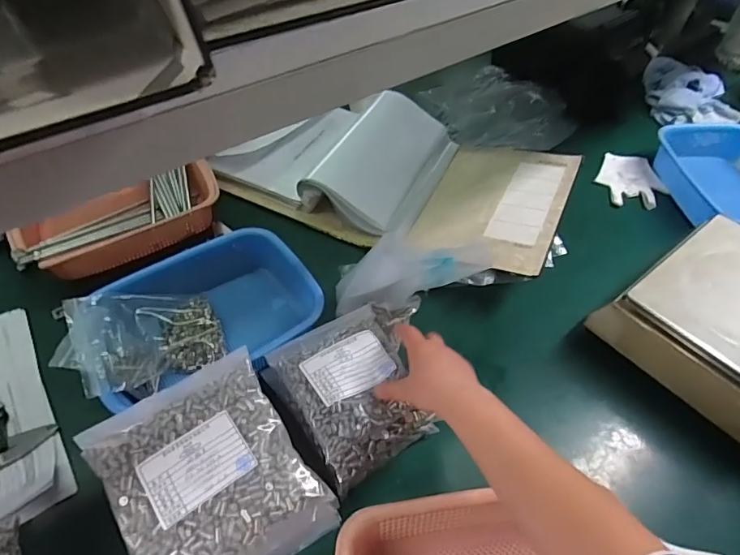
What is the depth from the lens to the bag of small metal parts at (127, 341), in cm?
60.2
